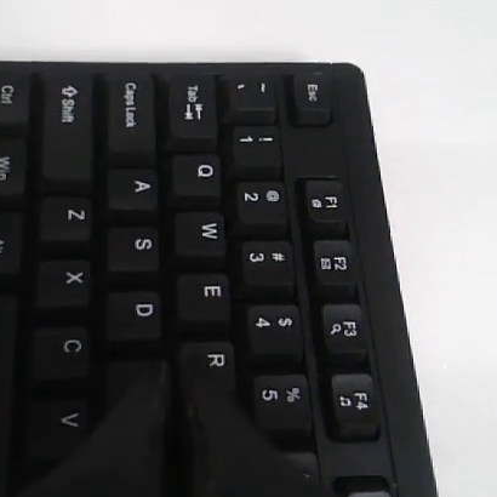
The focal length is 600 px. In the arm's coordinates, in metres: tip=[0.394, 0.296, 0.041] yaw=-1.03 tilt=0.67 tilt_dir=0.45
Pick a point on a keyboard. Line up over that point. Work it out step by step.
Keyboard: pixel (112, 221)
Going straight down, the gripper lands at: (160, 439)
Error right in the image ≈ -0.015 m
Error up in the image ≈ 0.061 m
Image right, in the arm's axes = (cos(yaw), sin(yaw)) = (cos(-1.03), sin(-1.03)) = (0.515, -0.857)
Image up, in the arm's axes = (-sin(yaw), cos(yaw)) = (0.857, 0.515)
Move = error right * image right + error up * image up = -0.015 * (0.515, -0.857) + 0.061 * (0.857, 0.515) = (0.045, 0.044) m
New position = tip + move = (0.394, 0.296) + (0.045, 0.044) = (0.439, 0.340) m
Length of the move = sqrt(0.045^2 + 0.044^2) = 0.063 m
Lined up before moving (within 0.02 m)? 0.063 >= 0.02, so no
